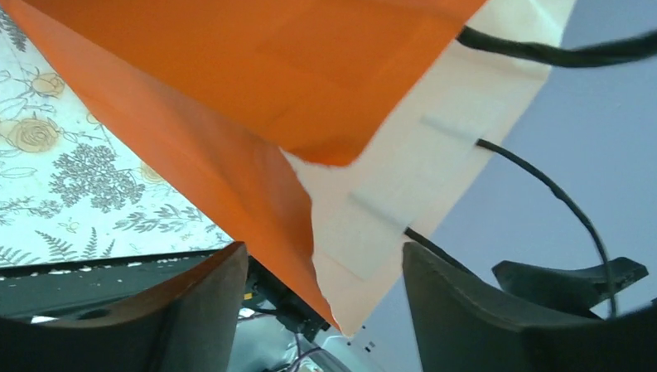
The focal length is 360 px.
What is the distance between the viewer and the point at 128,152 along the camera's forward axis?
0.323 m

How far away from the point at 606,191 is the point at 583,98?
17.9cm

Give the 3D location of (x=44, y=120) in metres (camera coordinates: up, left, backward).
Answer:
(0.048, 0.209, -0.262)

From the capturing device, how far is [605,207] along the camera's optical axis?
0.635 m

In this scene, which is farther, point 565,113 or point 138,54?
point 565,113

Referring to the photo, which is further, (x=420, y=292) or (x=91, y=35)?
(x=91, y=35)

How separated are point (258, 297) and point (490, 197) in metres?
0.502

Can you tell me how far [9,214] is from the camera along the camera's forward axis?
27.1cm

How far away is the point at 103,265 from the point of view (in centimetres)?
35.7

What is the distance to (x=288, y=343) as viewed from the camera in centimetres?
84.0

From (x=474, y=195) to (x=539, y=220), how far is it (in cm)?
13.0

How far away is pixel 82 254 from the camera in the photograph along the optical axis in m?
0.333

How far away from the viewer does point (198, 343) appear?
9.0cm

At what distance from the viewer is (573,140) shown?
2.187 ft

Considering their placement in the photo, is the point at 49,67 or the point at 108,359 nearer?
the point at 108,359

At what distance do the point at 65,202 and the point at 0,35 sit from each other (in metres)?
0.133

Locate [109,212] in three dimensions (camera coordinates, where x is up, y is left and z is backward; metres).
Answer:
(-0.025, 0.208, -0.336)

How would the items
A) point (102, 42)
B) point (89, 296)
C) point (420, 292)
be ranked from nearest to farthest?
point (420, 292), point (102, 42), point (89, 296)

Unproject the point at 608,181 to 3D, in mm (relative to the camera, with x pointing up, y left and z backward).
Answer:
(7, -508, -636)

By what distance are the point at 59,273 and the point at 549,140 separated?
786mm

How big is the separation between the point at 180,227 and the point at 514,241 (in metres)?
0.622

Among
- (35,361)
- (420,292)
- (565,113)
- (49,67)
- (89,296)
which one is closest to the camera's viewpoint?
(35,361)

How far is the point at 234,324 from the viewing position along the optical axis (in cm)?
12.3
